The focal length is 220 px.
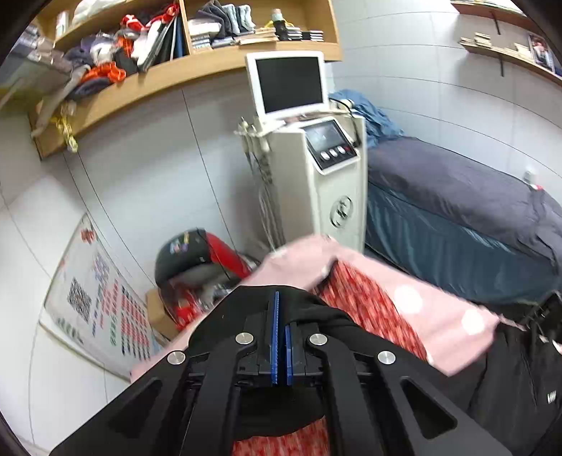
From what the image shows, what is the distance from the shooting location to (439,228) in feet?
3.049

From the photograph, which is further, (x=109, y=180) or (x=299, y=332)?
(x=109, y=180)

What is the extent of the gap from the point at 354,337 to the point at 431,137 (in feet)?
6.253

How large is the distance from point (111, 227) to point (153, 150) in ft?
1.605

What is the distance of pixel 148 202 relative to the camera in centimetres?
105.5

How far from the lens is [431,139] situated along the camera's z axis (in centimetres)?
136.7

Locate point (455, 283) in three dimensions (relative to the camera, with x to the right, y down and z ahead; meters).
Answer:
(0.964, 0.293, 0.909)

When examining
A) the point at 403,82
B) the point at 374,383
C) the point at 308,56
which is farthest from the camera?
the point at 403,82

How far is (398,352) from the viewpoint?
63mm

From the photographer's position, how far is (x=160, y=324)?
43.50 inches

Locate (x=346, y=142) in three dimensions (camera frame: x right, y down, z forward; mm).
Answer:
(266, -351, 832)

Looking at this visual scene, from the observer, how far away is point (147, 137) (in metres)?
0.915

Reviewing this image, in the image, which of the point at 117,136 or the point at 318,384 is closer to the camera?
the point at 318,384

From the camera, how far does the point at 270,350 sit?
7.3 centimetres

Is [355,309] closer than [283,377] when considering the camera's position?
No

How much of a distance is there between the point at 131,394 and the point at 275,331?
2.39 inches

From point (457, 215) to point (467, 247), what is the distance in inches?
6.60

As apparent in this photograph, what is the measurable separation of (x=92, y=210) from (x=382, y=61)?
2365 mm

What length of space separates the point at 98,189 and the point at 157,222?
40.6cm

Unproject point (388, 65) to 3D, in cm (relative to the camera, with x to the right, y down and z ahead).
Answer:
(89.9, -138.0, 132.6)

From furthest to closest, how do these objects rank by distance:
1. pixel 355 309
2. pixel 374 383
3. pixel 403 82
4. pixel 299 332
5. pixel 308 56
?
pixel 403 82 → pixel 308 56 → pixel 355 309 → pixel 299 332 → pixel 374 383

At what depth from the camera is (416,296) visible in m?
0.456

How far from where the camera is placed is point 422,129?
1.401 meters
